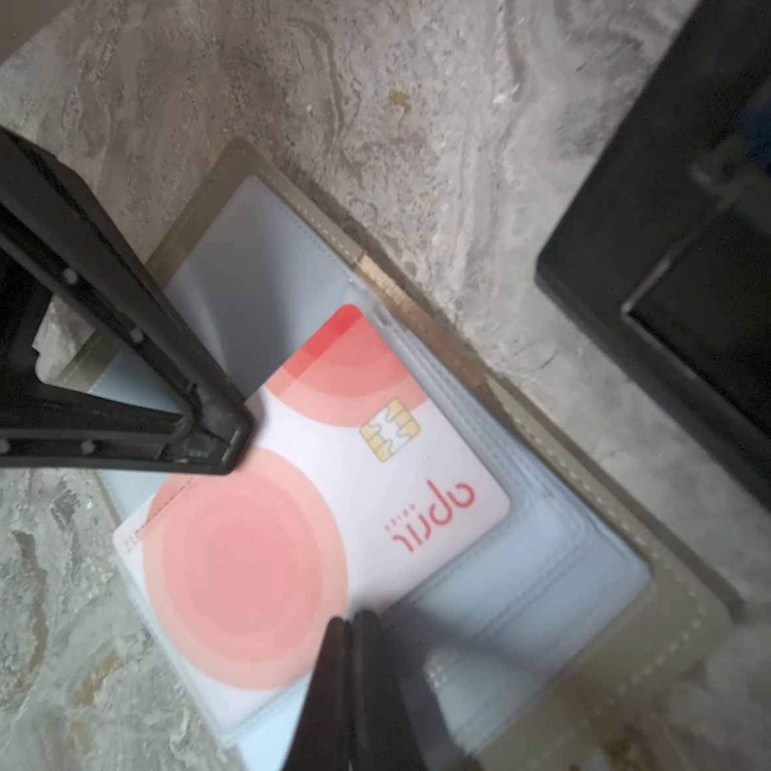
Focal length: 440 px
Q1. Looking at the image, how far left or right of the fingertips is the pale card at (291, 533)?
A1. left by 1.2 centimeters

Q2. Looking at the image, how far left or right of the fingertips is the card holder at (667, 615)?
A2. right by 5.8 centimeters

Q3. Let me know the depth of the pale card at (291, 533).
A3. 10.3 centimeters

